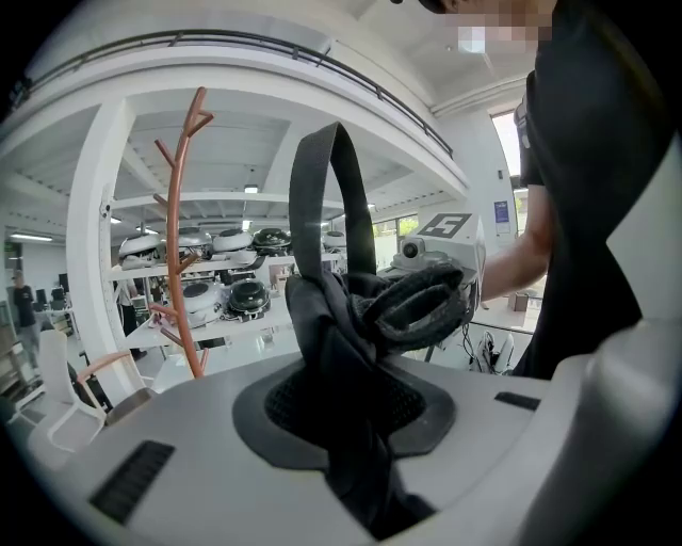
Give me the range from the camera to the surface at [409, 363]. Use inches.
3.2 inches.

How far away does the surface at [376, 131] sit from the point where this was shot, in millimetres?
1516 millimetres.

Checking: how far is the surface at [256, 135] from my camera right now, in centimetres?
158.7 centimetres.

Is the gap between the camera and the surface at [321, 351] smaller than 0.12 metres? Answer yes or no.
Yes.

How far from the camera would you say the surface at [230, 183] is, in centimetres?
258.5 centimetres.

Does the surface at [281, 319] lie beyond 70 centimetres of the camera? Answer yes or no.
Yes.

